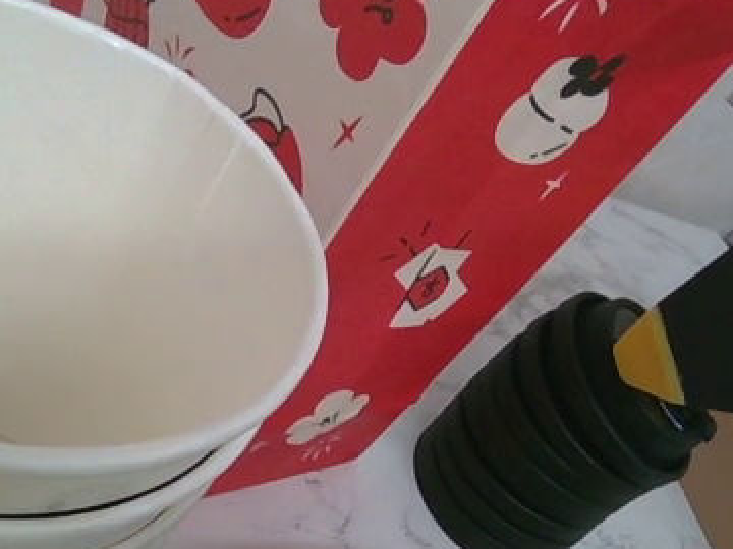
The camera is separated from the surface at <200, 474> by 109 millimeters.
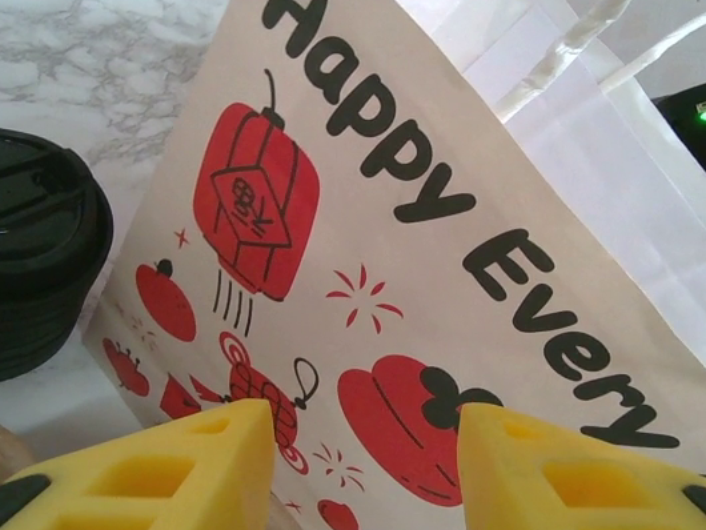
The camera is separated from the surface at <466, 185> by 128 millimeters.
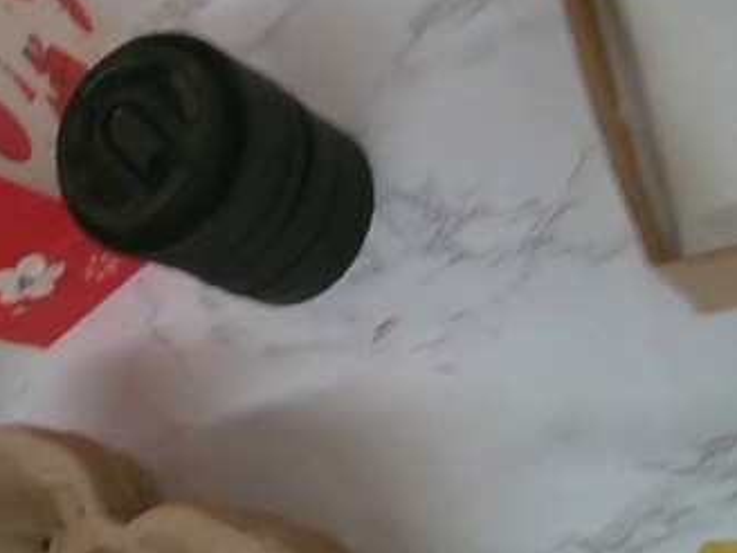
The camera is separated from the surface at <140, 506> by 343 millimeters.
